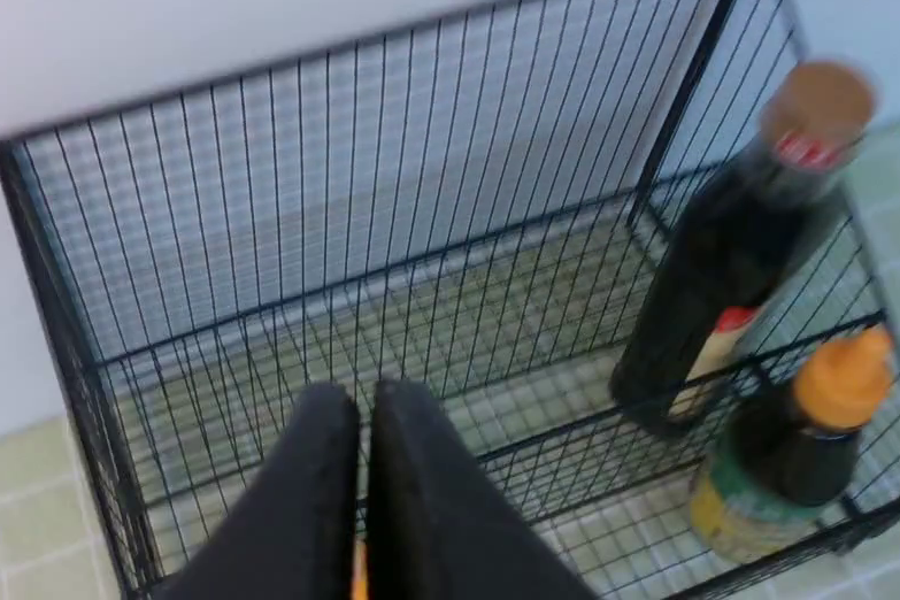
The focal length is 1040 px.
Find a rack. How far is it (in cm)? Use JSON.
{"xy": [376, 210], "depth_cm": 57.3}
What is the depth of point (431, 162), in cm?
55.9
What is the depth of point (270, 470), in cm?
9.3
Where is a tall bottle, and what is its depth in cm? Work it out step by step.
Location: (759, 216)
Endpoints: (687, 205), (789, 276)
Size in pixels = √((789 - 687)² + (276 - 205)²) = 124 px
Physical size ≈ 5.1 cm
Distance from the camera = focal length · physical size / size in pixels = 1040 · 5.1 / 124 = 42.8 cm
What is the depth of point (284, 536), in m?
0.082
